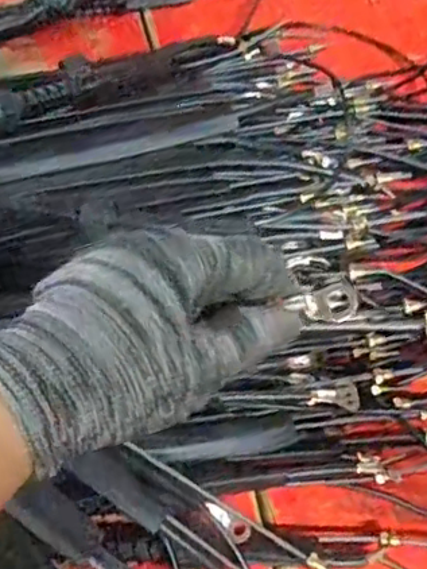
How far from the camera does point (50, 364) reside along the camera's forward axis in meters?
0.23

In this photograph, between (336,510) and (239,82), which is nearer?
(336,510)

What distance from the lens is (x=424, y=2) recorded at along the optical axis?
2.500 ft

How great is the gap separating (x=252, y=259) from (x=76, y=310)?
7.2 cm

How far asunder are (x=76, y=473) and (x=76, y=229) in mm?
151

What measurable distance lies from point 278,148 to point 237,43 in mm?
154

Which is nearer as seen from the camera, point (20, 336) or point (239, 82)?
point (20, 336)

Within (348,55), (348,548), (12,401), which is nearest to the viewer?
(12,401)

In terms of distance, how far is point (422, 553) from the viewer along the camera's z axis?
1.538 feet

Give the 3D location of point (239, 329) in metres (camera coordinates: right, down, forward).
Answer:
(0.009, 0.017, 0.276)

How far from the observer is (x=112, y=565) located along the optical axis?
0.39 meters

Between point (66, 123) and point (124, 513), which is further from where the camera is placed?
point (66, 123)

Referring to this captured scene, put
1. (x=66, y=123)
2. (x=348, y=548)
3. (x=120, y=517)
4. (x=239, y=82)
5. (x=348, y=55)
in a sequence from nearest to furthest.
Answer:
(x=120, y=517), (x=348, y=548), (x=66, y=123), (x=239, y=82), (x=348, y=55)

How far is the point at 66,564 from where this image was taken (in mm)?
377

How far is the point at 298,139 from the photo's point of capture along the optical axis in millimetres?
570

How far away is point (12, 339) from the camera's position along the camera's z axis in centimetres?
23.9

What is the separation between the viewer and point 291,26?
704mm

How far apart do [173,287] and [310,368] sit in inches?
10.23

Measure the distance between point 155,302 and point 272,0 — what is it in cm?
54.5

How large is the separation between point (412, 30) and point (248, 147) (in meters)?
0.28

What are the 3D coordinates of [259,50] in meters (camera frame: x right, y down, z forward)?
(0.040, -0.207, 0.679)

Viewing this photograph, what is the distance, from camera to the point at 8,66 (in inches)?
25.47

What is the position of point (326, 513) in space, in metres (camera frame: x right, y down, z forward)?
(0.072, 0.146, 0.483)
